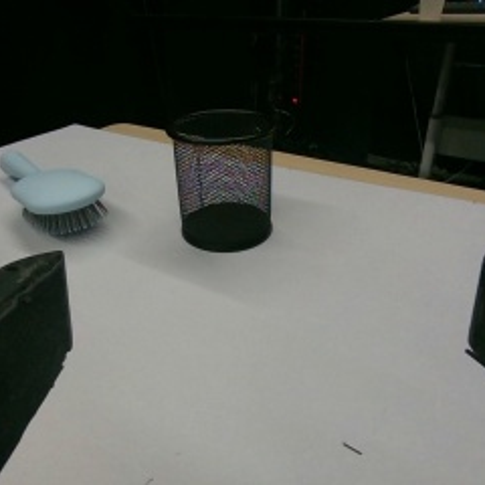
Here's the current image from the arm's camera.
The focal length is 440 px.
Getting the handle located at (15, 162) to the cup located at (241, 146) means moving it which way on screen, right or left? right
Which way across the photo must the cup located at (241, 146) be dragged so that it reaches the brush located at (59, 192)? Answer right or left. left
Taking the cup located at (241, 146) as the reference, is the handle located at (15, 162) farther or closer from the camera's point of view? farther
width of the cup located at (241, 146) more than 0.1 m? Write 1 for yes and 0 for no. 0
